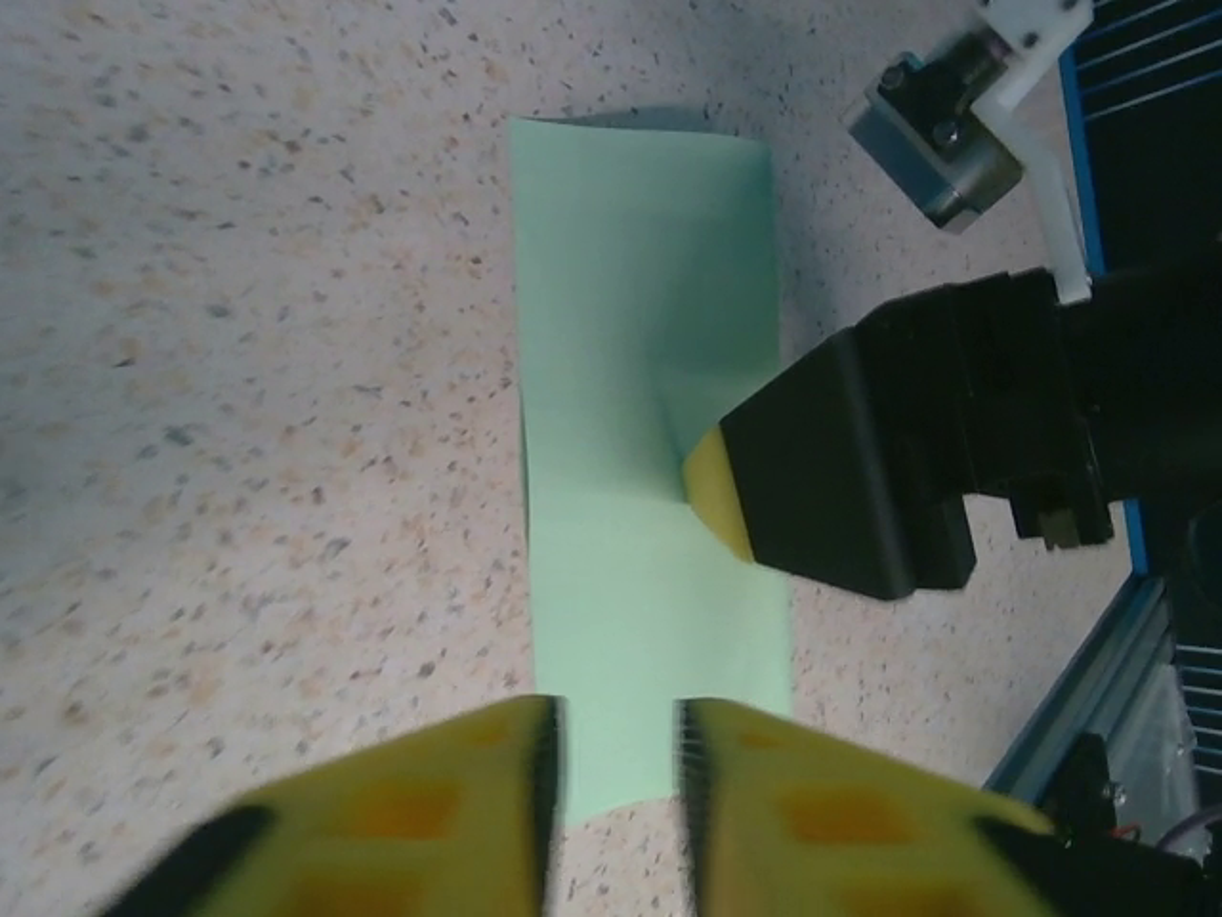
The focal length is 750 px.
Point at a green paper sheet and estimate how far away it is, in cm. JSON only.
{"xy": [646, 253], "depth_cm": 23.1}
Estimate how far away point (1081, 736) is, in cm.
45.6
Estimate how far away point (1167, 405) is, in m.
0.16
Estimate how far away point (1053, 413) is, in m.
0.15
